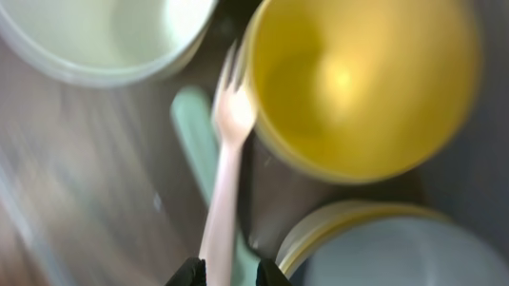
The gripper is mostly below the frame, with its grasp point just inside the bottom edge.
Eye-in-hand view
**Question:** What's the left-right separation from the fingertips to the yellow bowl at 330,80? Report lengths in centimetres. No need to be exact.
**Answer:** 6 centimetres to the right.

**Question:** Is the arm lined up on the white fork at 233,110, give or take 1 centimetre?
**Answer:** No.

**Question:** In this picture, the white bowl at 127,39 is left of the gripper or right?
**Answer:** Left.

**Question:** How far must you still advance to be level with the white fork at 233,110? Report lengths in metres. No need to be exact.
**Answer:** Around 0.11 metres.

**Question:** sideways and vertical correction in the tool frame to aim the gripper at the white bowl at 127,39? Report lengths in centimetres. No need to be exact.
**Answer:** 6 centimetres to the left, then 7 centimetres up.

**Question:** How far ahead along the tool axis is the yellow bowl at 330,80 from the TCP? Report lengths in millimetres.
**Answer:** Around 109 millimetres.

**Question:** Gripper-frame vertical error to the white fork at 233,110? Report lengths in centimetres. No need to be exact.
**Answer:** 3 centimetres up.

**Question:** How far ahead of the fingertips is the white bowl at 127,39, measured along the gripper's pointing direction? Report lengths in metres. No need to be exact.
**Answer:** Around 0.12 metres.

